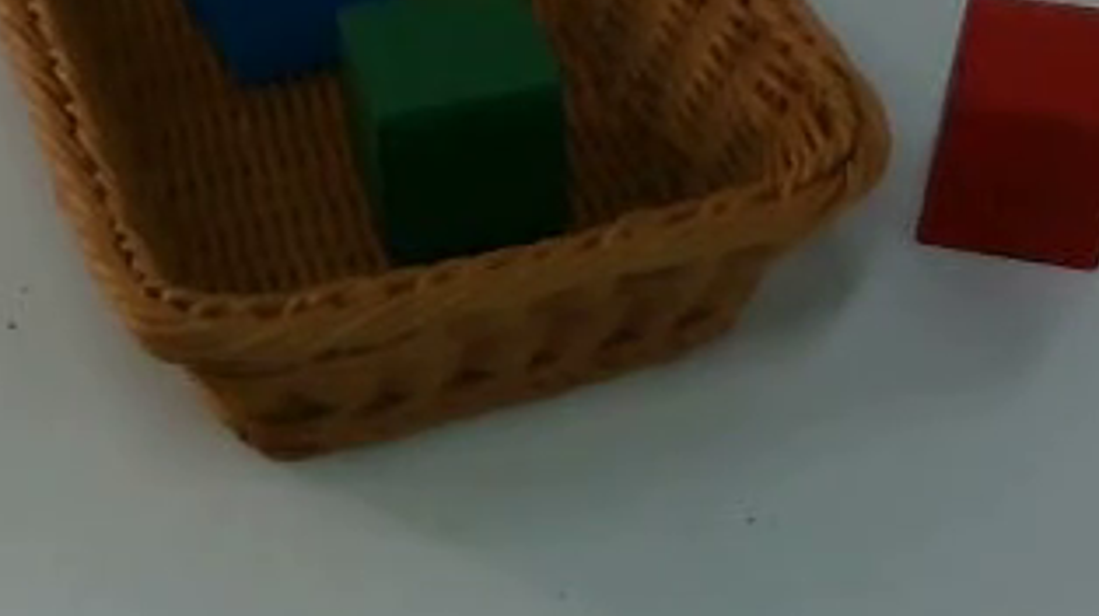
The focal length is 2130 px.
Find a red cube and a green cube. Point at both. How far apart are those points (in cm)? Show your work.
Red cube: at (1044, 85), depth ≈ 54.8 cm
Green cube: at (446, 68), depth ≈ 53.3 cm
Difference across the image ≈ 15.3 cm
Depth difference = 54.8 − 53.3 = 1.5 cm
Distance = √(difference across the image² + depth difference²) = √(15.3² + 1.5²) = 15.4 cm
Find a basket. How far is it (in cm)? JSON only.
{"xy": [726, 127], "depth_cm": 56.2}
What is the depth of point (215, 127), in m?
0.602
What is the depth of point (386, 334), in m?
0.478
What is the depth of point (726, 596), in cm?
50.3
